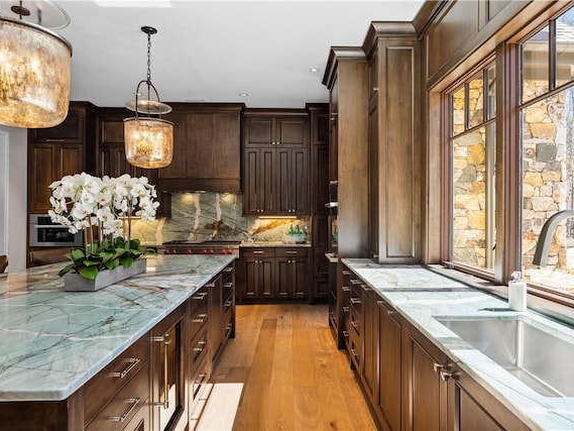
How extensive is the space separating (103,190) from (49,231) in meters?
4.42

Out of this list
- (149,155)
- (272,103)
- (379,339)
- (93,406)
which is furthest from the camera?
(272,103)

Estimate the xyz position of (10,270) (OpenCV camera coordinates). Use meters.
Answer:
(-4.17, 0.82, 5.74)

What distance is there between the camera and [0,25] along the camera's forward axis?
155 centimetres

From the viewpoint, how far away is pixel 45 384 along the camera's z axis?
931mm

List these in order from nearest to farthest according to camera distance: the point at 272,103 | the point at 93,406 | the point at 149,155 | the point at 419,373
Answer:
the point at 93,406, the point at 419,373, the point at 149,155, the point at 272,103

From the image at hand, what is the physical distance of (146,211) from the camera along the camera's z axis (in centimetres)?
227

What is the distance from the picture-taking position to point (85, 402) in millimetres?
1075

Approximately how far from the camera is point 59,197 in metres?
1.94

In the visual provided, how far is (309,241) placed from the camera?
5963 millimetres

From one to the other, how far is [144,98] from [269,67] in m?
2.20

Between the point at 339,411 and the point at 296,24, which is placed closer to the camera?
the point at 339,411

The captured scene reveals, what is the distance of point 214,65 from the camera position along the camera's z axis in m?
4.10

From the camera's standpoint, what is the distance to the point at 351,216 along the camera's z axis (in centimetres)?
370

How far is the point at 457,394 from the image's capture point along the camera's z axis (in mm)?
1163

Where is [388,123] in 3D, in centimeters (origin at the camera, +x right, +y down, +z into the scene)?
(90, -81, 323)

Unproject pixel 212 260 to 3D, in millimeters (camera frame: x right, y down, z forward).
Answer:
(-663, 405, 3318)

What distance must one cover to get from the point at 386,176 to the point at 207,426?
92.4 inches

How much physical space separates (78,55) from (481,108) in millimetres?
3871

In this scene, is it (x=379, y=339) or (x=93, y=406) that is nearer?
(x=93, y=406)

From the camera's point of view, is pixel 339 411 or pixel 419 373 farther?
pixel 339 411

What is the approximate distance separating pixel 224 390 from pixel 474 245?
2.20 metres

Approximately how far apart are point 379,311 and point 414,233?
4.15 ft
